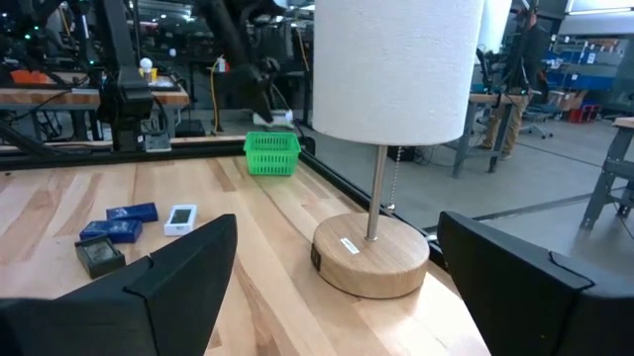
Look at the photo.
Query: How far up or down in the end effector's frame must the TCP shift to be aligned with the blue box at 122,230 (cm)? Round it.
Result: Down: 15 cm
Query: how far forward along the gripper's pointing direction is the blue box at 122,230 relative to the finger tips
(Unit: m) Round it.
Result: 0.26 m
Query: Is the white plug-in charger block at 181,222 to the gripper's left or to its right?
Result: Left
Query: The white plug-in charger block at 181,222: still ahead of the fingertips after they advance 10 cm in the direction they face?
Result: Yes
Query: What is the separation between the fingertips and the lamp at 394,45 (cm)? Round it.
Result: 20 cm
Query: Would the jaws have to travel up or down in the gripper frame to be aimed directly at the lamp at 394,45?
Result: Up
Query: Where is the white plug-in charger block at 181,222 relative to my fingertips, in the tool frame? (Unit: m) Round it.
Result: Left: 0.19 m, down: 0.15 m, forward: 0.29 m
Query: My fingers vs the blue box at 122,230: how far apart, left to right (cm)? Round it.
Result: Left: 25 cm
